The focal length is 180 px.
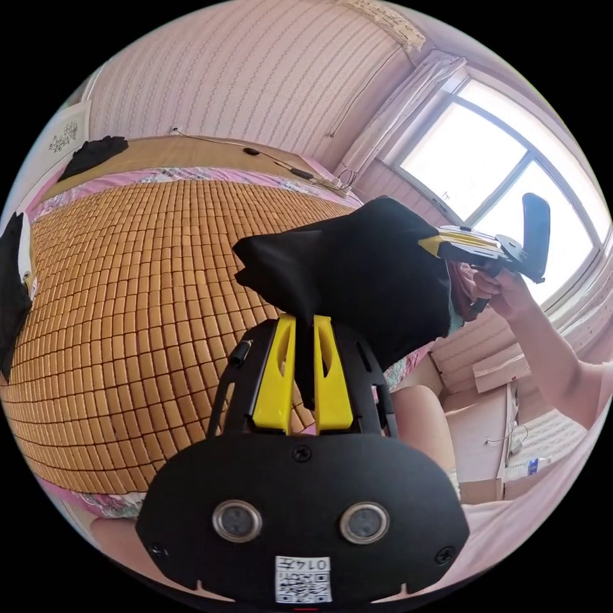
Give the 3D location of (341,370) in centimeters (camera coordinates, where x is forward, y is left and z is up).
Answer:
(8.0, -1.5, -2.7)

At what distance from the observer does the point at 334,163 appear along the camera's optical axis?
1.568 meters

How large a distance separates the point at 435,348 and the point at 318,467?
180.6cm

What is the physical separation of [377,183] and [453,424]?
2.237 meters

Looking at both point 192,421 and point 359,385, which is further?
point 192,421

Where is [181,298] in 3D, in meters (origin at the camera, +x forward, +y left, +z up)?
(0.274, 0.228, 0.025)

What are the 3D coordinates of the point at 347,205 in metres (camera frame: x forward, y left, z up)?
(0.956, -0.229, 0.644)

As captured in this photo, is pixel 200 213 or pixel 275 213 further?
pixel 275 213

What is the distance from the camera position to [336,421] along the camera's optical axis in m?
0.060

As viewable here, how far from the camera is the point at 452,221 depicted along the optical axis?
1.082m

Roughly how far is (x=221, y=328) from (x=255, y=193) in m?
0.561

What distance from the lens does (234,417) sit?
0.193 ft

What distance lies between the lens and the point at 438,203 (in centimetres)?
114.7

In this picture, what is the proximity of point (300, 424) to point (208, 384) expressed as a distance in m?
0.153

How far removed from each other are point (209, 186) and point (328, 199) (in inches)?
24.32

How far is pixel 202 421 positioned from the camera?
0.197 metres

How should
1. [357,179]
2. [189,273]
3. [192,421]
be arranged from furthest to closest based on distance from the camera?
[357,179]
[189,273]
[192,421]

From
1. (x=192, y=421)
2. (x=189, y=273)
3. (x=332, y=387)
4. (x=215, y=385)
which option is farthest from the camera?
(x=189, y=273)

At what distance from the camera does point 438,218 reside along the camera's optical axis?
1.164 m

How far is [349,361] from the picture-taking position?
85 mm

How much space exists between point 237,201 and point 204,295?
0.394 metres

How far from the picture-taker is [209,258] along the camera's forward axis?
1.146 ft

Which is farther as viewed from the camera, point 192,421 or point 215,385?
point 215,385
